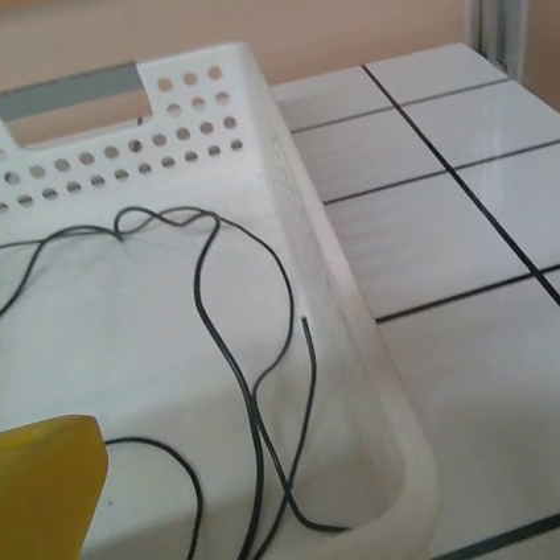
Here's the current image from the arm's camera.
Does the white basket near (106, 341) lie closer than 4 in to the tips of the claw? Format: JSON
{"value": false}
